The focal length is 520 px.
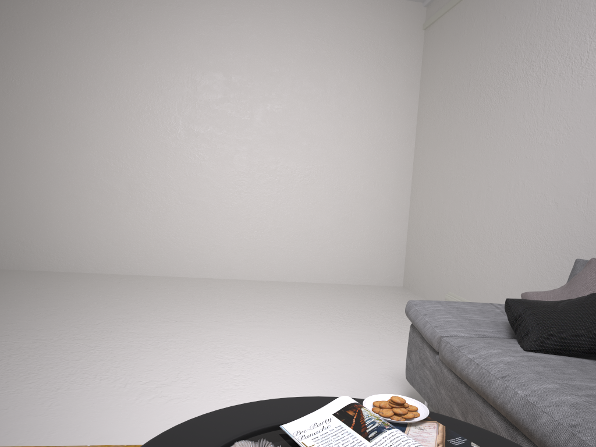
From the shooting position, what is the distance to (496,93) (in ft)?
13.5

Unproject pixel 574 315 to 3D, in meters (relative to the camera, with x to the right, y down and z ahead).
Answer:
(1.00, 0.36, 2.01)

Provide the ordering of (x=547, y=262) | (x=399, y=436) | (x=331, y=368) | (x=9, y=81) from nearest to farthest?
(x=399, y=436) < (x=331, y=368) < (x=547, y=262) < (x=9, y=81)

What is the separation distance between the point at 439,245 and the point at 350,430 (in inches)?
159

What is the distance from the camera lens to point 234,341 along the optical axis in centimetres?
335

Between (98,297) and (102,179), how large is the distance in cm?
154

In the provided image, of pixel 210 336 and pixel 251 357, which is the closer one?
pixel 251 357

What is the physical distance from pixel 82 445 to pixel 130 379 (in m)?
0.69

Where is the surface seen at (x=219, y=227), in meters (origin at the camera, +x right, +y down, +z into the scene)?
(-1.07, 0.04, 5.56)

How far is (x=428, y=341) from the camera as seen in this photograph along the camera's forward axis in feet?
7.33

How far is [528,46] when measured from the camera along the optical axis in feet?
12.2

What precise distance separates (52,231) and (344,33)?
3.72 m

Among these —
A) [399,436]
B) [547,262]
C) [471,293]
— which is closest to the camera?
[399,436]

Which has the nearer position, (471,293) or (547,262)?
(547,262)

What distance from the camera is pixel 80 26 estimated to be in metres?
5.18

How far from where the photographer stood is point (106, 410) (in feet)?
7.28

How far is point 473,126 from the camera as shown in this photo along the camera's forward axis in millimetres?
4480

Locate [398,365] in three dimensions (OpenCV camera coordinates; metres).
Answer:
(0.48, 0.85, 3.12)

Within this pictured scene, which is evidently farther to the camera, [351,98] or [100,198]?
[351,98]

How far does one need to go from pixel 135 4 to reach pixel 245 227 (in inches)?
100.0

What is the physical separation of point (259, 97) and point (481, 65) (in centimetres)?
232

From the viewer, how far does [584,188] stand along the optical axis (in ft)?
9.98

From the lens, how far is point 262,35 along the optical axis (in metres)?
5.49
